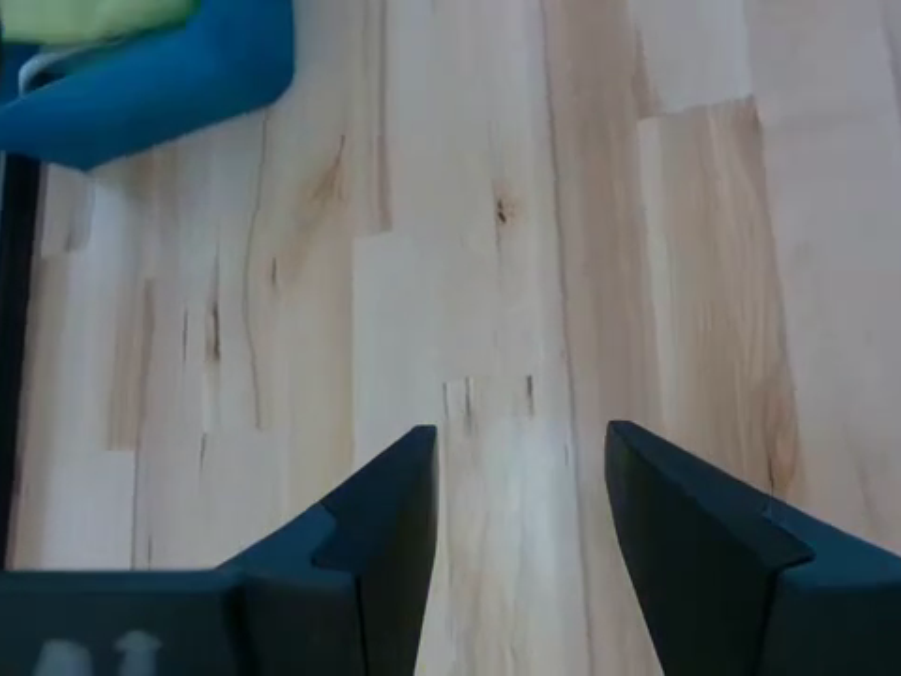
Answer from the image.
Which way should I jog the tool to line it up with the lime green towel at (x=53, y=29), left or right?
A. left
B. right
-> A
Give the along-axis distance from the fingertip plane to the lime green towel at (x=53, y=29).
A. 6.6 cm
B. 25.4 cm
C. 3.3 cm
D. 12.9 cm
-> B
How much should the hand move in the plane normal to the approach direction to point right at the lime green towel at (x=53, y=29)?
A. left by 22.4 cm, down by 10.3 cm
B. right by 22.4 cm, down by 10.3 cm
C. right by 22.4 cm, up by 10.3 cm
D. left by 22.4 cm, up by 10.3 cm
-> D
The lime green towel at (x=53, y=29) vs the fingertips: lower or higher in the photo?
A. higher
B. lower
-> A
